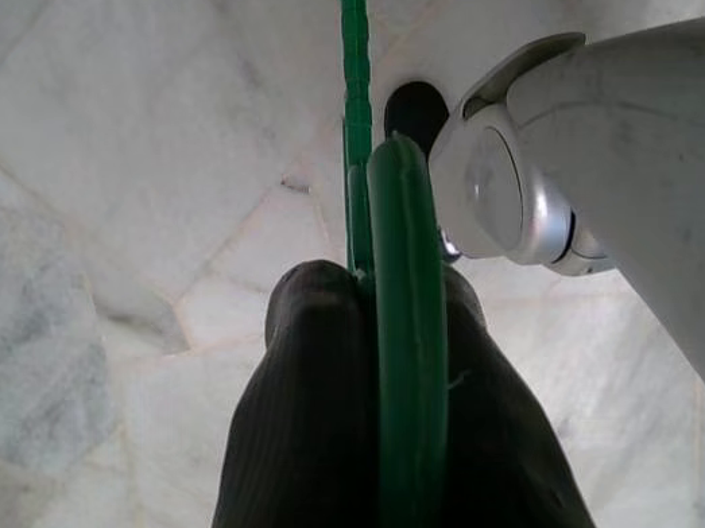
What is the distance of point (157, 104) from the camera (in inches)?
22.68

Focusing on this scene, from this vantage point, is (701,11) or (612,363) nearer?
(701,11)

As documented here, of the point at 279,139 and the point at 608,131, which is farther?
the point at 279,139

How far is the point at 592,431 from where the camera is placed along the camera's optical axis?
678 mm

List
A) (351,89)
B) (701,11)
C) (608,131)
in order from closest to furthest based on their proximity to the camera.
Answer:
1. (351,89)
2. (608,131)
3. (701,11)

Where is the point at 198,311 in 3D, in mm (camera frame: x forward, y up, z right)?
(631, -56, -180)

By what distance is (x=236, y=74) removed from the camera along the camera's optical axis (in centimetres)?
56.7

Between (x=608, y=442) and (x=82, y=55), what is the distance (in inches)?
29.77

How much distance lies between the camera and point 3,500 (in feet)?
2.265

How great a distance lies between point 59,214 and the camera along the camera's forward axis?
1.995 ft

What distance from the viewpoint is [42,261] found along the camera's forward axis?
622 millimetres

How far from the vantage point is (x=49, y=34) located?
0.559 metres

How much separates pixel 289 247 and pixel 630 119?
475 mm

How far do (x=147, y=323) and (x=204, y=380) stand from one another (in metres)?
0.096

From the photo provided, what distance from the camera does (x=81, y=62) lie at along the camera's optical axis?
1.858 feet

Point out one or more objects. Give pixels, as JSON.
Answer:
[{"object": "slim green plastic hanger", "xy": [405, 329]}]

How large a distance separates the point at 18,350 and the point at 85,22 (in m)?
0.396

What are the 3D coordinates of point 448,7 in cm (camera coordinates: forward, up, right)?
(55.0, 26.2, 9.7)
